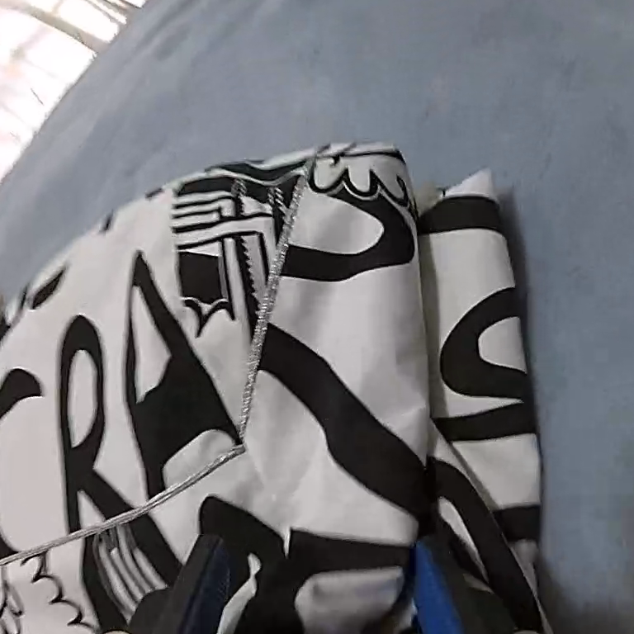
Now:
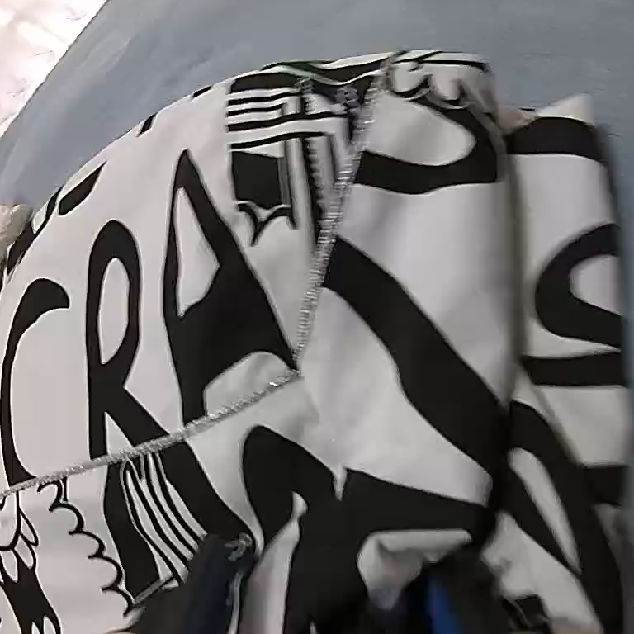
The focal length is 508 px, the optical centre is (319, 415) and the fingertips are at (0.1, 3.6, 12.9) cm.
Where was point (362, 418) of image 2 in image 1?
[301, 483]
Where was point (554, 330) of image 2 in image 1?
[464, 391]
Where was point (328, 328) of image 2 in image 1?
[266, 405]
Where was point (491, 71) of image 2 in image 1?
[403, 158]
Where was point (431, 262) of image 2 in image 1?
[351, 341]
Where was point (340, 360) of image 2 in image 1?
[278, 432]
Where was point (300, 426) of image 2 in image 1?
[248, 494]
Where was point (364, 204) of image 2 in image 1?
[291, 293]
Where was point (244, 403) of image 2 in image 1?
[198, 476]
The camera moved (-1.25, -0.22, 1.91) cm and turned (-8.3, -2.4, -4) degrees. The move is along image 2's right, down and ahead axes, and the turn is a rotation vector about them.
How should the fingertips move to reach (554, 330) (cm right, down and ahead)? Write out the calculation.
Match in image 1: (464, 391)
Lens distortion: too large to triangulate
Estimated depth: about 11.4 cm
Right of the camera: about 5.8 cm
Down from the camera: about -2.1 cm
Offset = (right, down, depth) - fingertips = (5.8, -2.1, 11.4) - (0.1, 3.6, 12.9) = (5.7, -5.7, -1.5) cm
Is that point where the fingertips would close? no
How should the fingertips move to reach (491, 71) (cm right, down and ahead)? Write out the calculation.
Match in image 1: (403, 158)
Lens distortion: too large to triangulate
Estimated depth: about 16.0 cm
Right of the camera: about 6.9 cm
Down from the camera: about -13.8 cm
Offset = (right, down, depth) - fingertips = (6.9, -13.8, 16.0) - (0.1, 3.6, 12.9) = (6.8, -17.4, 3.1) cm
Is that point where the fingertips would close? no
